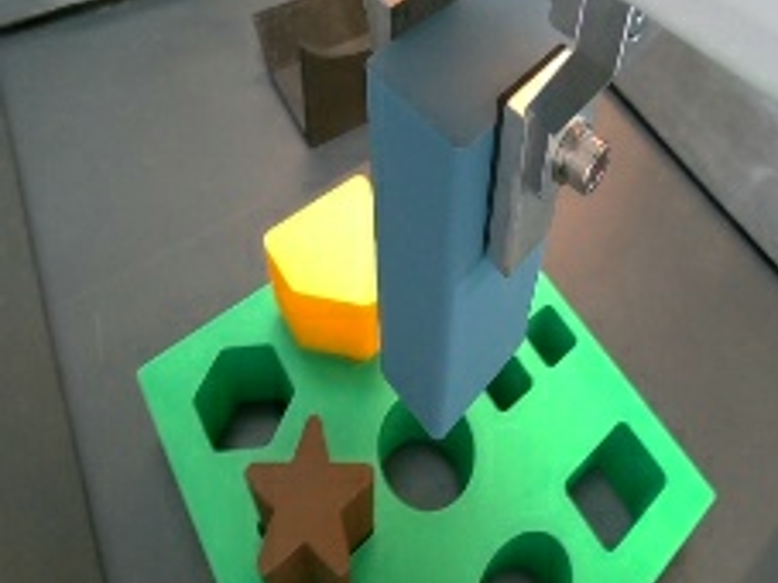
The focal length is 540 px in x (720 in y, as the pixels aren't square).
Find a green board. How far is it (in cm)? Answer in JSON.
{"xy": [563, 426], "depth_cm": 30.3}
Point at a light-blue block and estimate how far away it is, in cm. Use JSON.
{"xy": [450, 320], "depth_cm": 15.1}
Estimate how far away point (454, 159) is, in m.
0.116
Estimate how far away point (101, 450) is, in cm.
32.2
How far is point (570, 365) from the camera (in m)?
0.322
